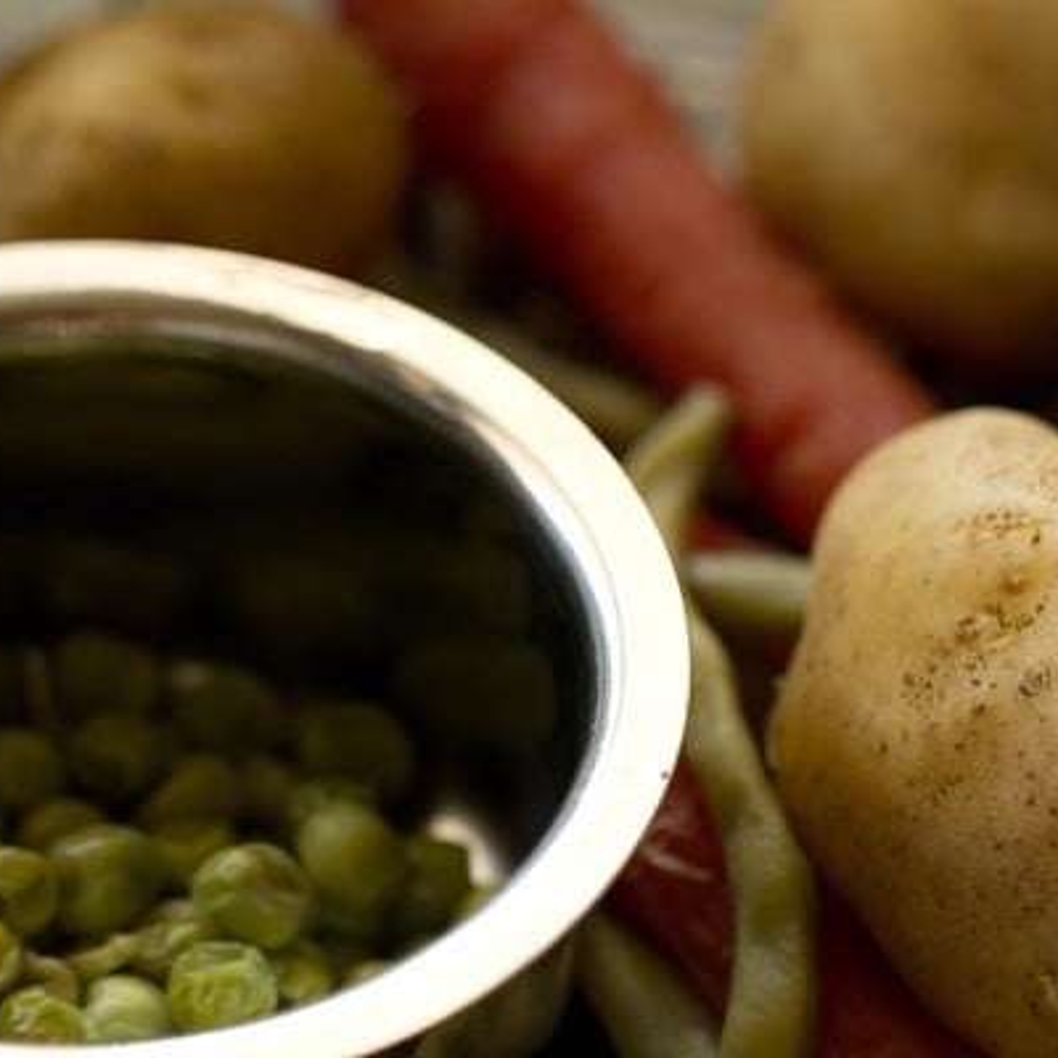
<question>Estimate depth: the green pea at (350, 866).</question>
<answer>9.8in</answer>
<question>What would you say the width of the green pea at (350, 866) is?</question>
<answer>0.4in</answer>
